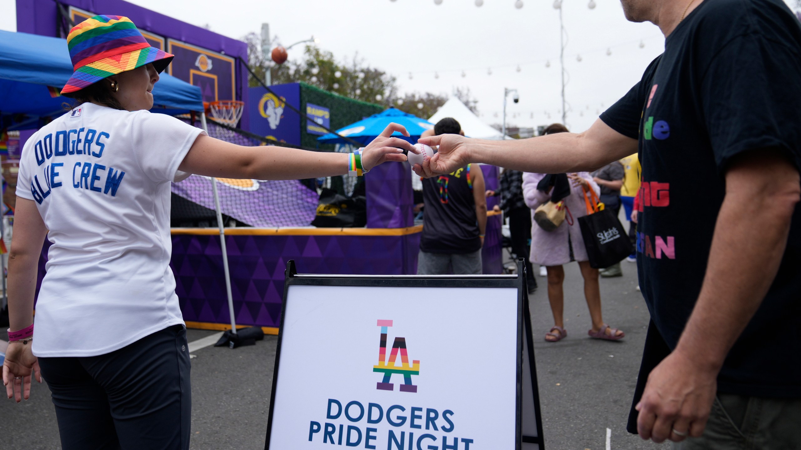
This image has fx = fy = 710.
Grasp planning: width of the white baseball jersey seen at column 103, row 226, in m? 0.41
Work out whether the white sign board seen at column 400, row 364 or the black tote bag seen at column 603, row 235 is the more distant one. black tote bag
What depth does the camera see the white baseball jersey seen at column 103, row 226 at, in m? 1.86
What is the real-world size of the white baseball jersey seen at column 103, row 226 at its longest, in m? 0.64
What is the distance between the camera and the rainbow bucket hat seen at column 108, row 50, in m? 1.92
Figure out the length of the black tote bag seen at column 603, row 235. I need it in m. 0.51
